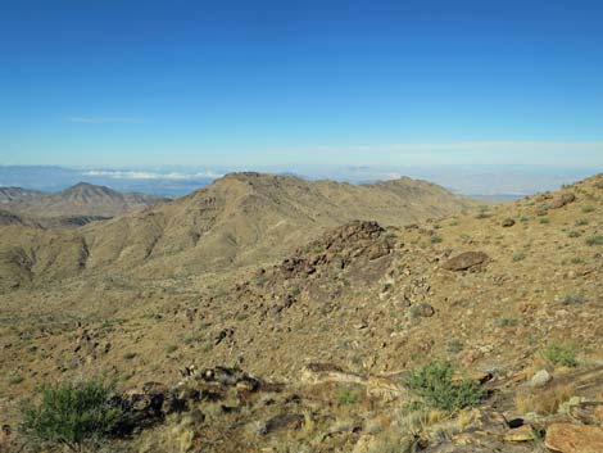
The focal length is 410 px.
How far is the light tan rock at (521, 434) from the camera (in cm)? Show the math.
Endpoints: (503, 438), (534, 430)
Real size: about 41.6 cm
Apparent size = sqrt((534 - 503)^2 + (438 - 430)^2) = 32 px
Distance = focal length * real size / apparent size = 410 * 41.6 / 32 = 533.0 cm
